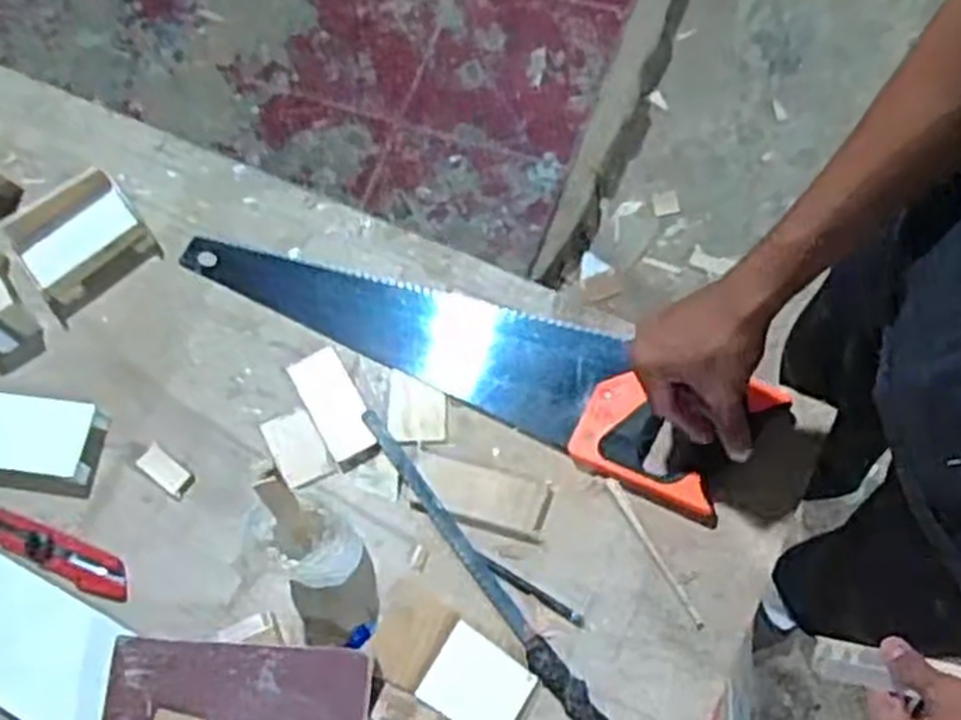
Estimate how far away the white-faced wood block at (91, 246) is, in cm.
79.8
